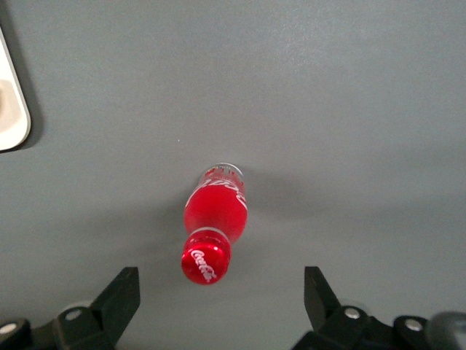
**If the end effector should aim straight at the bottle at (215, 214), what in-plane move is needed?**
0 cm to the left; 2 cm up

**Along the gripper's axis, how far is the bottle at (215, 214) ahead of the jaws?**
4 cm

